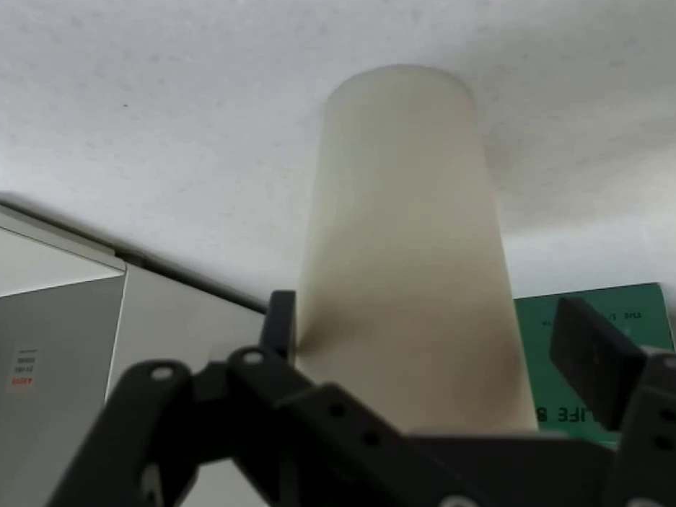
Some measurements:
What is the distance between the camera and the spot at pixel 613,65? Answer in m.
Approximately 0.185 m

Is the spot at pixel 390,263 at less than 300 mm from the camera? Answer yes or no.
Yes

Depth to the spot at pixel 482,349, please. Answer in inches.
Approximately 5.9 in

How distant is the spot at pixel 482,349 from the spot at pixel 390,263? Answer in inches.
Approximately 1.4 in

